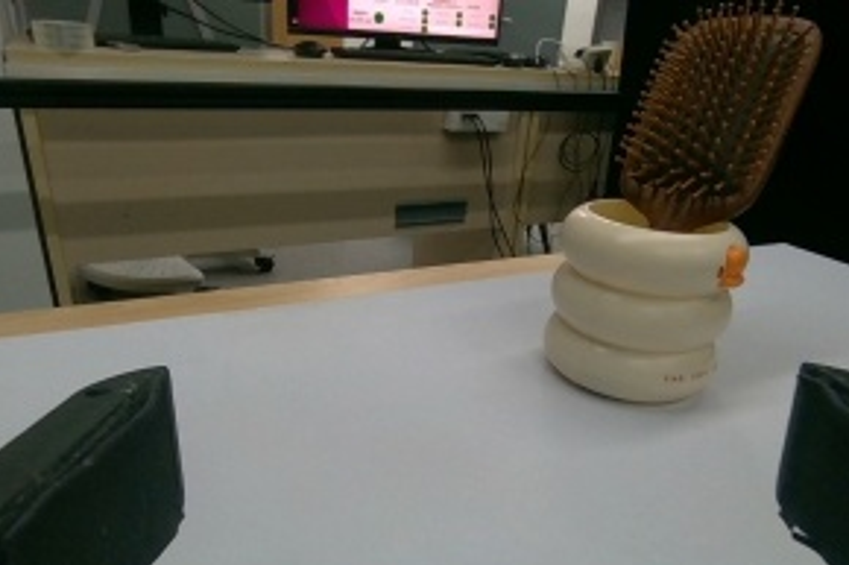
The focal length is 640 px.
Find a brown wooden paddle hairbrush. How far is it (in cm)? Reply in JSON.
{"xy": [736, 65], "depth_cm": 34.4}
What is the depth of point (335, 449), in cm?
30.8
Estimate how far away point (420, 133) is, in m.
1.556
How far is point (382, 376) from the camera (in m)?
0.377
